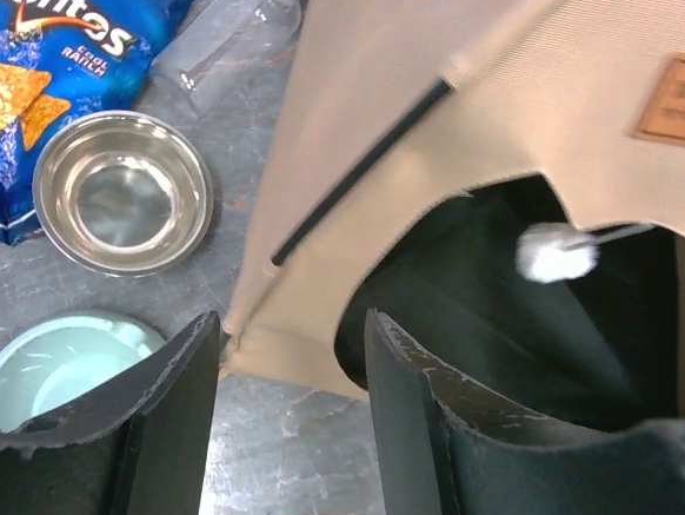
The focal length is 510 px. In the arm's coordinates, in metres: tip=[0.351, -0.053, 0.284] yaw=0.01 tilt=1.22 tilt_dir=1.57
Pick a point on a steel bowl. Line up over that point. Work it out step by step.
Steel bowl: at (122, 180)
Where the gripper would land: (286, 396)
Error right in the image ≈ -0.141 m
Error up in the image ≈ 0.177 m
Image right, in the arm's axes = (cos(yaw), sin(yaw)) = (cos(0.01), sin(0.01)) = (1.000, 0.010)
Image up, in the arm's axes = (-sin(yaw), cos(yaw)) = (-0.010, 1.000)
Move = error right × image right + error up × image up = -0.141 × (1.000, 0.010) + 0.177 × (-0.010, 1.000) = (-0.143, 0.176) m
New position = tip + move = (0.351, -0.053) + (-0.143, 0.176) = (0.208, 0.123) m
Distance to move = √((-0.143)² + 0.176²) = 0.227 m
Lined up before the move (within 0.02 m)? 0.227 ≥ 0.02, so no
